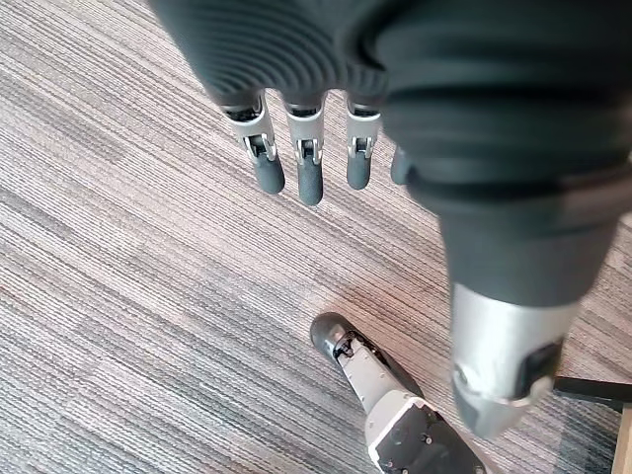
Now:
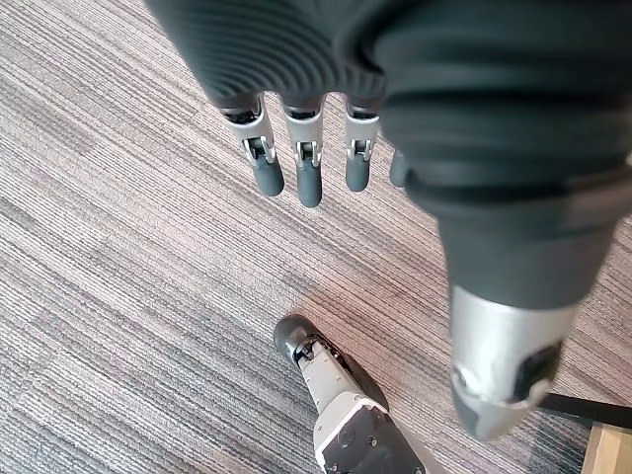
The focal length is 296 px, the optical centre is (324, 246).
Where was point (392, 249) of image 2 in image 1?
[418, 245]
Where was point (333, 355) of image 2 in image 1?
[371, 351]
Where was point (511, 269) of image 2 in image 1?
on the gripper
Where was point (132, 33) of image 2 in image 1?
[154, 41]
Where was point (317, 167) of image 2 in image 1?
on the gripper
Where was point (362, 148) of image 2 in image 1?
on the gripper
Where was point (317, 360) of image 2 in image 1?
[357, 357]
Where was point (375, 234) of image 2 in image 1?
[401, 231]
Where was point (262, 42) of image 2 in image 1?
on the gripper
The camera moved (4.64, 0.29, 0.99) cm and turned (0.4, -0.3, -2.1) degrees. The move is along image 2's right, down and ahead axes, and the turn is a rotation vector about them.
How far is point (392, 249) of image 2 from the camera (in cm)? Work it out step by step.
In image 1: (418, 245)
Lens distortion: small
Without the rotation = (418, 245) rotated by (-0.4, 0.3, 2.1) degrees = (420, 251)
Disparity in x = 420 - 392 = 28 px
Pixels from centre = 420 - 324 = 96 px
Depth = (focal length * move right - pixels from centre * move ahead) / disparity = (296 * 4.64 - 96 * 0.99) / 28 = (1373.44 - 95.04) / 28 = 1278.4 / 28 = 45.7 cm
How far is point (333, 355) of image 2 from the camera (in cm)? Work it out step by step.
In image 1: (371, 351)
Lens distortion: small
Without the rotation = (371, 351) rotated by (-0.4, 0.3, 2.1) degrees = (369, 355)
Disparity in x = 369 - 333 = 36 px
Pixels from centre = 369 - 324 = 45 px
Depth = (focal length * move right - pixels from centre * move ahead) / disparity = (296 * 4.64 - 45 * 0.99) / 36 = (1373.44 - 44.55) / 36 = 1328.89 / 36 = 36.9 cm
